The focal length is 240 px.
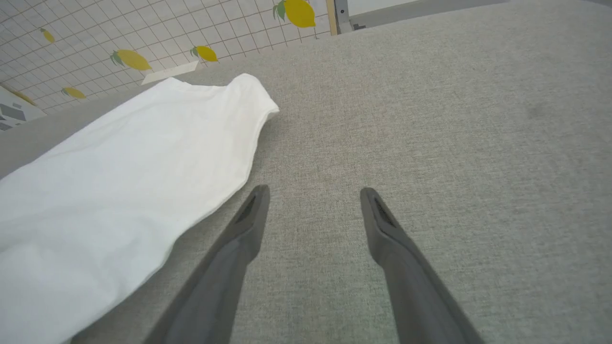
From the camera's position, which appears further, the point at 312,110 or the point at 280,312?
the point at 312,110

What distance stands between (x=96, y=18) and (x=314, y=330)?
100.6 centimetres

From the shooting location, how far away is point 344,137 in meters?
0.181

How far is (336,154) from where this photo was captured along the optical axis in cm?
17.3

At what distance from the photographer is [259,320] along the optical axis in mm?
124

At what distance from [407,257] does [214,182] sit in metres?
0.145

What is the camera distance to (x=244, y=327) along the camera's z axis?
123 mm

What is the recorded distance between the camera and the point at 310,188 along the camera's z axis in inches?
6.39

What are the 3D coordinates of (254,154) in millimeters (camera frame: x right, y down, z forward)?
(-39, -12, 178)

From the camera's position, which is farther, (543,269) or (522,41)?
(522,41)

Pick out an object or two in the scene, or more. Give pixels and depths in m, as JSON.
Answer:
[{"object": "T-shirt", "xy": [119, 167], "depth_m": 0.198}]

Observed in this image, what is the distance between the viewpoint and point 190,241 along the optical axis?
0.526ft

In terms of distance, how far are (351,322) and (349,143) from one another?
114 millimetres

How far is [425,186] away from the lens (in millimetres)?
148

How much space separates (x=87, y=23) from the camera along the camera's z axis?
27.06 inches

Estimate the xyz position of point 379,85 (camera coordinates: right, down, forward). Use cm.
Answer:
(6.5, -7.6, 20.8)

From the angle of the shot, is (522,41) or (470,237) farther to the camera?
(522,41)

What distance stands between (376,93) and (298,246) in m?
0.143
